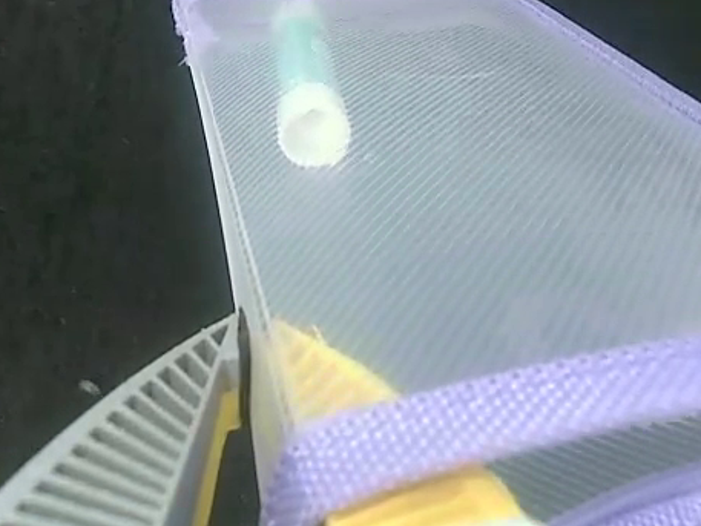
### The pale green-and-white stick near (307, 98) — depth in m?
~0.24 m

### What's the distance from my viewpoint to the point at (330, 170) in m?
~0.23 m

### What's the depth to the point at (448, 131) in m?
~0.24 m

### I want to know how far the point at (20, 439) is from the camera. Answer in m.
~0.25 m

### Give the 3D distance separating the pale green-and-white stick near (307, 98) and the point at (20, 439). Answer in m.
~0.16 m

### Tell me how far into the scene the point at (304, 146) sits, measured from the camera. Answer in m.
~0.24 m

